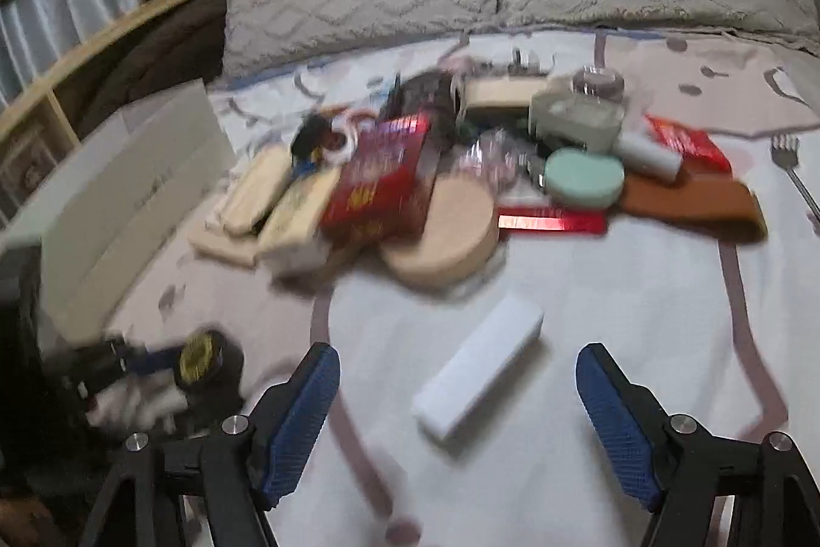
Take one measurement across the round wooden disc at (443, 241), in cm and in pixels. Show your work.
Real size ~ 6.6 cm
Edges: (406, 284), (487, 191)
Apparent size = sqrt((487 - 406)**2 + (284 - 191)**2) = 123 px
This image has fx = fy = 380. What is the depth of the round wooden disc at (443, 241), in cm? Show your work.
Depth = focal length * real size / apparent size = 380 * 6.6 / 123 = 20.4 cm
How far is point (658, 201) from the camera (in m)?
0.200
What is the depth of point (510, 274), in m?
0.196
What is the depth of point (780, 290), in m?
0.140
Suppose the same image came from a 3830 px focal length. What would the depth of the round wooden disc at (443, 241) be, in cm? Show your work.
Depth = focal length * real size / apparent size = 3830 * 6.6 / 123 = 205.5 cm
